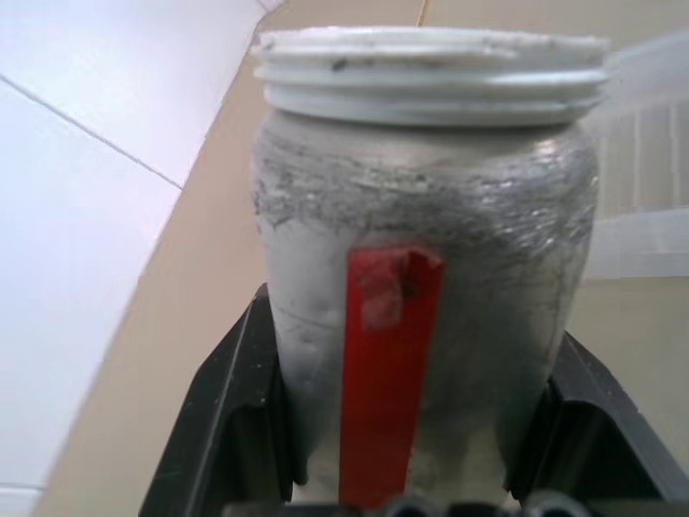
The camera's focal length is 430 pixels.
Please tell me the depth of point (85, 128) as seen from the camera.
0.538 m
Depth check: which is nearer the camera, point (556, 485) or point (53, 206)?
point (556, 485)
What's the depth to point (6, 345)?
0.452 m
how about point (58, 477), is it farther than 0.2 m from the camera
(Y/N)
Y
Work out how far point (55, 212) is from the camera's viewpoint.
0.501 m
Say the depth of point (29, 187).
0.486 m
